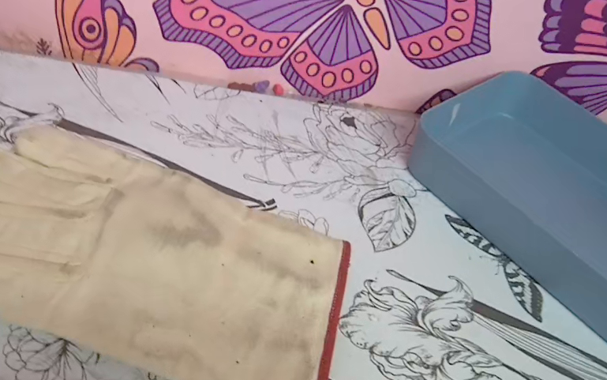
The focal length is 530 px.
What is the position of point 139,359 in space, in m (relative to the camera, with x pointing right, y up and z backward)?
(-0.088, -0.084, -0.266)

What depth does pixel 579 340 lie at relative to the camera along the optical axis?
1.258 feet

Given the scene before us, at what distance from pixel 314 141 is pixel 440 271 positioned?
0.141 meters

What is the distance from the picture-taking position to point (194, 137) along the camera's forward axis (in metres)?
0.415

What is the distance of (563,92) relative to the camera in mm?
561

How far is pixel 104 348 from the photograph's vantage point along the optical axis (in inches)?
10.44

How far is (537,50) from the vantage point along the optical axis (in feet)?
1.733

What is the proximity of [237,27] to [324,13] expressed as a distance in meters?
0.076

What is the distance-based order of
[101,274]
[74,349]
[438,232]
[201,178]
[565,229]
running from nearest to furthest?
1. [74,349]
2. [101,274]
3. [201,178]
4. [438,232]
5. [565,229]

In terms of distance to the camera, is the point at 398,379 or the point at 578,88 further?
the point at 578,88

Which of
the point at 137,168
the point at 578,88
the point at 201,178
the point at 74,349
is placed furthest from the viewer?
the point at 578,88

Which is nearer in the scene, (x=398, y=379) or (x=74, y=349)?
(x=74, y=349)

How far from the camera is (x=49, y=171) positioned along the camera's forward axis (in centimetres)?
33.0

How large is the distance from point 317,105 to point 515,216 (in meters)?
0.186

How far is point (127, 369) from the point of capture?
272mm

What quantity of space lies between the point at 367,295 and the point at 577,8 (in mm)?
321

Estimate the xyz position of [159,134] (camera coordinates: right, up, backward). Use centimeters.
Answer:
(-11.5, 3.9, -40.6)

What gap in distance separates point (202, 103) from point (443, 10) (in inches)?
8.72

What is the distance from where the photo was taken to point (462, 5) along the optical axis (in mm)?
491

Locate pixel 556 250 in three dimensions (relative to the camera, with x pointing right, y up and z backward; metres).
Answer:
(0.168, -0.041, -0.387)

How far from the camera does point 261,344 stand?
0.296 meters

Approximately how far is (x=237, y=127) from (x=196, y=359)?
0.208m
